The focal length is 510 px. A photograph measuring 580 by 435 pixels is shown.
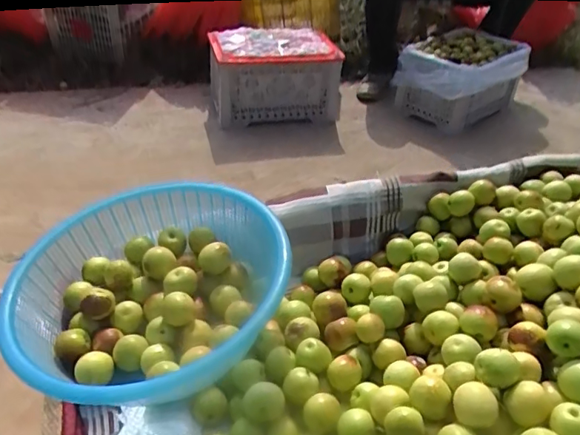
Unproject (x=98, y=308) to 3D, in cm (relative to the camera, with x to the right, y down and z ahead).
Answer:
(-19.3, 9.2, 51.1)

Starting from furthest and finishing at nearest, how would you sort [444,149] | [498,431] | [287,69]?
[444,149]
[287,69]
[498,431]

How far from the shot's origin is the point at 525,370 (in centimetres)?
41.5

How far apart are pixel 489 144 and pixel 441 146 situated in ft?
0.56

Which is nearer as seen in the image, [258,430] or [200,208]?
[258,430]

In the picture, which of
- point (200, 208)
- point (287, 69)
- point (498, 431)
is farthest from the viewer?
point (287, 69)

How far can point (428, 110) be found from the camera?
1.64m

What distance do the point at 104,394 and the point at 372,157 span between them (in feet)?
4.04

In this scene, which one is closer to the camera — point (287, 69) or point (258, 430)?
point (258, 430)

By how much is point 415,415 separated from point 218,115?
1.19m

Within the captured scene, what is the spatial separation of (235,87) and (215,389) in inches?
43.20

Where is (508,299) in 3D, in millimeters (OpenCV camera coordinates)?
(208, 79, 483)

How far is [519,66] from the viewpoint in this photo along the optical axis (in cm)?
166.4

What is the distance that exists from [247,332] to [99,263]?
0.22 meters

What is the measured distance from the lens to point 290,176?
1.42 meters

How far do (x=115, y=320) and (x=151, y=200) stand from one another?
147mm

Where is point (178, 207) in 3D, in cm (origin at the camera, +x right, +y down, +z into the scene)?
(-13.6, -1.2, 61.7)

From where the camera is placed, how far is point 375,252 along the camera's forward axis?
0.66 meters

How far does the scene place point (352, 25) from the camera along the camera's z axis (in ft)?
6.55

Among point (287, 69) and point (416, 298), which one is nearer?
point (416, 298)

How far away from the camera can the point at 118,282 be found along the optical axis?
54.2 centimetres

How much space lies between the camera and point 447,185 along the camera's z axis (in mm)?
660

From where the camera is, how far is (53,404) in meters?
0.47
